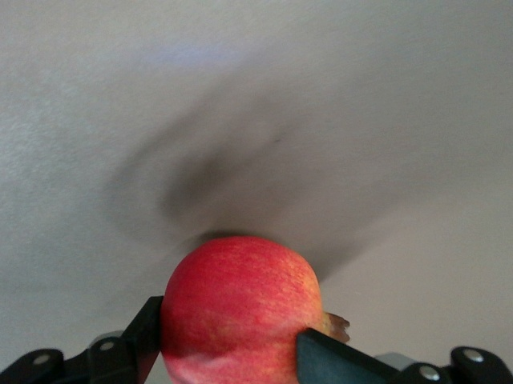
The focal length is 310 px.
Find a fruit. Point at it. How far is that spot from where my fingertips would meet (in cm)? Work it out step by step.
Where the fingertips would meet: pixel (237, 305), depth ≈ 16.4 cm
Fruit: pixel (243, 294), depth ≈ 12.0 cm
Ahead = object depth - fingertip depth = 12.0 - 16.4 = -4.4 cm
Right of the fingertips ≈ 0.5 cm
Down from the fingertips ≈ -2.1 cm
Distance = √(ahead² + right² + down²) = √((-4.4)² + 0.5² + (-2.1)²) = 4.9 cm
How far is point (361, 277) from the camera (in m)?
0.195
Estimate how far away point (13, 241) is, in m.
0.153
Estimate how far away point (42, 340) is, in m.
0.185
